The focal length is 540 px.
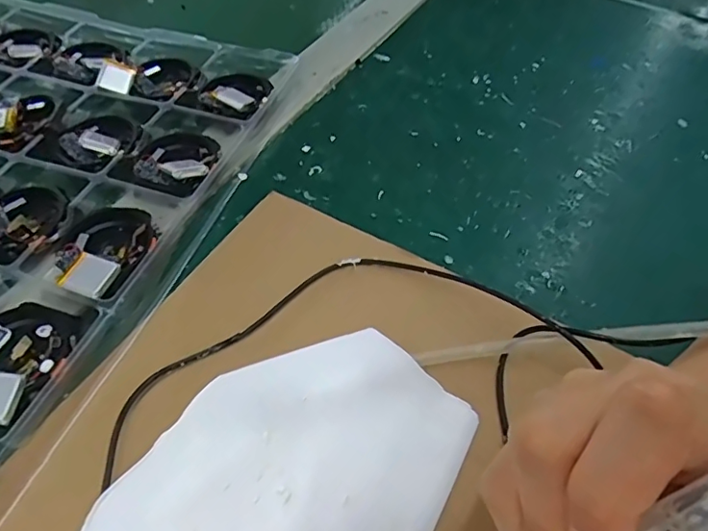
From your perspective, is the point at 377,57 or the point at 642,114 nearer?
the point at 642,114

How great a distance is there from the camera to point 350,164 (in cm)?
34.5

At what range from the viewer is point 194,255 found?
297mm

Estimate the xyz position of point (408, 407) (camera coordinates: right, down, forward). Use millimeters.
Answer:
(23, 61, 232)

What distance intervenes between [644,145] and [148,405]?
33.6 centimetres

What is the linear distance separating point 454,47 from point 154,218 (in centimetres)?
26.2

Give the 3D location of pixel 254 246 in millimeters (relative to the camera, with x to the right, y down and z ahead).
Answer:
(-56, -11, 303)

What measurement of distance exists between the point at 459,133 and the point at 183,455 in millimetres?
261

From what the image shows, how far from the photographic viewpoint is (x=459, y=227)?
313 millimetres

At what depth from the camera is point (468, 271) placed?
29.5 centimetres

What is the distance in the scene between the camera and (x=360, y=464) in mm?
220

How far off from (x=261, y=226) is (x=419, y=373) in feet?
0.42

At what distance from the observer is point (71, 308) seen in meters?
0.26

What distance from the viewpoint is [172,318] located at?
0.27 m

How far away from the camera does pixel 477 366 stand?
0.25 m

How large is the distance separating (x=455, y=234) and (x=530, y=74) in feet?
0.56

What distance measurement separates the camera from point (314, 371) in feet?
0.79

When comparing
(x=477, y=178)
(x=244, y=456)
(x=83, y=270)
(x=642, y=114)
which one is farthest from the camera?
(x=642, y=114)

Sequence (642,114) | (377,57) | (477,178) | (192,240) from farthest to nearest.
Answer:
(377,57), (642,114), (477,178), (192,240)

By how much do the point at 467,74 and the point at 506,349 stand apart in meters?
0.24

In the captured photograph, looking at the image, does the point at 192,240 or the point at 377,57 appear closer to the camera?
the point at 192,240

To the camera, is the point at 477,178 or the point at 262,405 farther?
the point at 477,178

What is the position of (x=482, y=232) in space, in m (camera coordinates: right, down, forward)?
(0.074, -0.019, 0.312)
